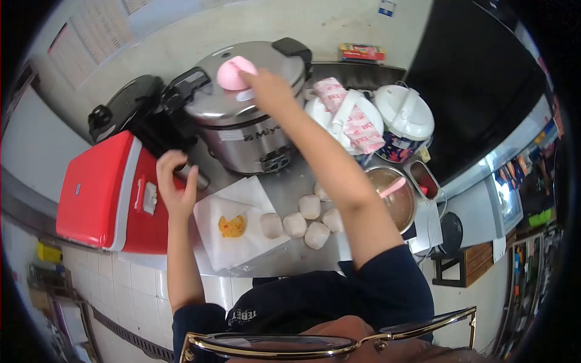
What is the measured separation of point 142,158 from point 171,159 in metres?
0.27

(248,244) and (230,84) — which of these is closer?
(230,84)

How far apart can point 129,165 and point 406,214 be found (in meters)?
0.86

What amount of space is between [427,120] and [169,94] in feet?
2.61

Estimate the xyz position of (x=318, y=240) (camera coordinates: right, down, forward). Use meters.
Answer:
(0.109, 0.177, 0.555)

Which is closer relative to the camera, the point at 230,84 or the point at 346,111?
the point at 230,84

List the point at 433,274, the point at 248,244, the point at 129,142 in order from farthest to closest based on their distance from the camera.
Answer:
the point at 433,274
the point at 248,244
the point at 129,142

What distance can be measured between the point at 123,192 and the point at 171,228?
0.19 meters

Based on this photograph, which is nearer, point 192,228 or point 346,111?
point 346,111

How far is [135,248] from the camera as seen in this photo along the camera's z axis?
0.34 metres

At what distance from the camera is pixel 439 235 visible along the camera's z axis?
0.53m

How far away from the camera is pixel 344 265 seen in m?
0.26

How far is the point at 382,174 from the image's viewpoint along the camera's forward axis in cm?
58.6

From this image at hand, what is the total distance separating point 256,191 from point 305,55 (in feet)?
1.57

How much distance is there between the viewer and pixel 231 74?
0.35 m

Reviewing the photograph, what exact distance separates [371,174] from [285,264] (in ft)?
1.39

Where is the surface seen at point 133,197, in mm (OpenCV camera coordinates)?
(-385, 36, 363)

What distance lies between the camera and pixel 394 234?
230mm

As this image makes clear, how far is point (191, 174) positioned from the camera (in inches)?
11.43

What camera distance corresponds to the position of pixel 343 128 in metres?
0.46

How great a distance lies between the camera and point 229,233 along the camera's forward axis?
1.941 ft

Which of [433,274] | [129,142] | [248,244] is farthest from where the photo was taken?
[433,274]

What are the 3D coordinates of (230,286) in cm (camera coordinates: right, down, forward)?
(-41.6, 80.0, 125.0)
